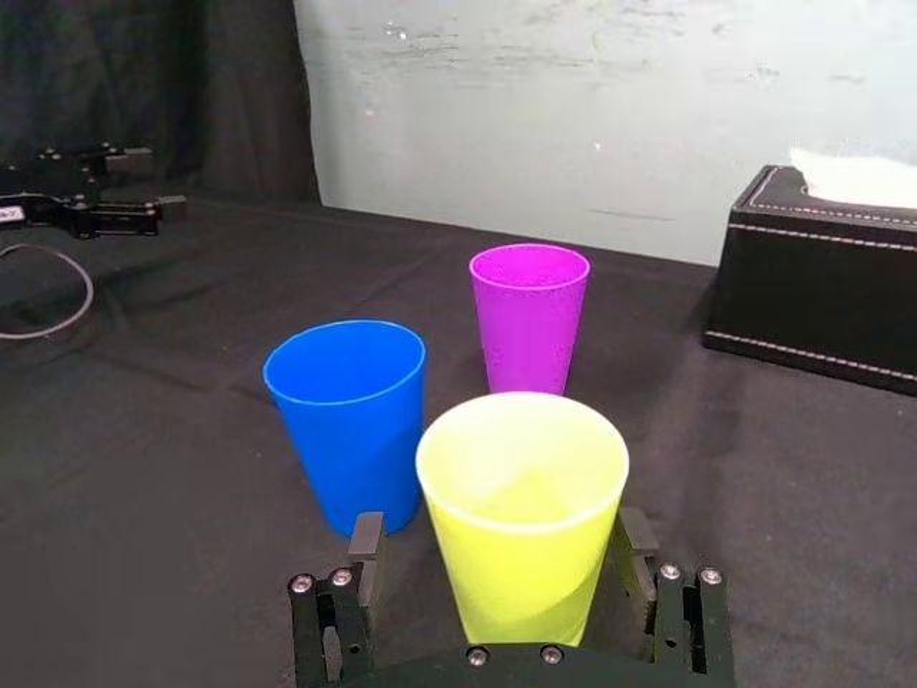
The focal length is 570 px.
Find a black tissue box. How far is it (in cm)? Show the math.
Position in the image: (824, 287)
Edge pixels: (806, 369), (846, 202)
Size in the image = √((846 - 806)² + (369 - 202)²) = 172 px
True size ≈ 10.0 cm
Distance = focal length · true size / size in the image = 570 · 10.0 / 172 = 33.1 cm
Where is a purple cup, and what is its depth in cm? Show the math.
Position in the image: (529, 317)
Edge pixels: (479, 318), (579, 318)
Size in the image = 579 - 479 = 100 px
True size ≈ 5.3 cm
Distance = focal length · true size / size in the image = 570 · 5.3 / 100 = 30.2 cm
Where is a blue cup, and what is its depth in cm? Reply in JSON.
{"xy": [347, 416], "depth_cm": 20.1}
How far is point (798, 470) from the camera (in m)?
0.274
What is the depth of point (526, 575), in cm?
14.9
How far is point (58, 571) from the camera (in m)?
0.239
